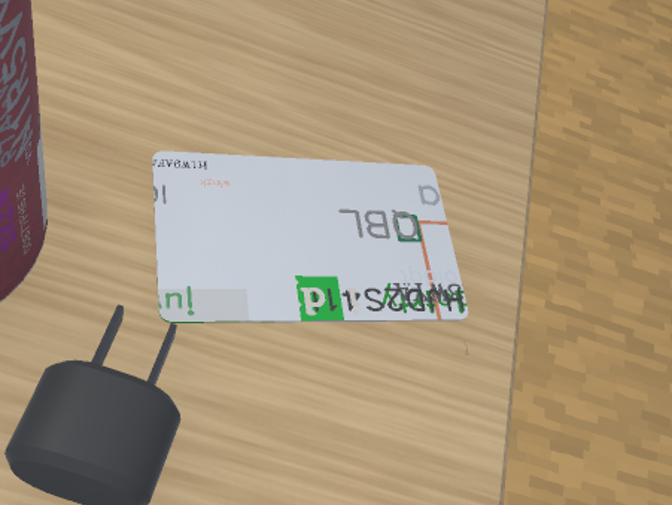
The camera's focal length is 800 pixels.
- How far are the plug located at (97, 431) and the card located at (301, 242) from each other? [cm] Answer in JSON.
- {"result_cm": 8.6}
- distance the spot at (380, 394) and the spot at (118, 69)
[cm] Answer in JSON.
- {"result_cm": 12.3}
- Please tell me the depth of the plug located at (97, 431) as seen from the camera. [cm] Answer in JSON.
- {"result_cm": 15.6}
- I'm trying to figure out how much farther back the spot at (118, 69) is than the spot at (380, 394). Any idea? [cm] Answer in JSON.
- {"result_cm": 3.4}
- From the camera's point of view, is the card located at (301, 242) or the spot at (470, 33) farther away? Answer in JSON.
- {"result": "spot at (470, 33)"}
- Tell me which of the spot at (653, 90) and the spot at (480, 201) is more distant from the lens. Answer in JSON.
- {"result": "spot at (653, 90)"}
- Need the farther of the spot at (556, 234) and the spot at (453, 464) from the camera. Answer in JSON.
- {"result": "spot at (556, 234)"}
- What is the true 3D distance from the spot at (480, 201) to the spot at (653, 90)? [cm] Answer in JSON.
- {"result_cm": 164.2}
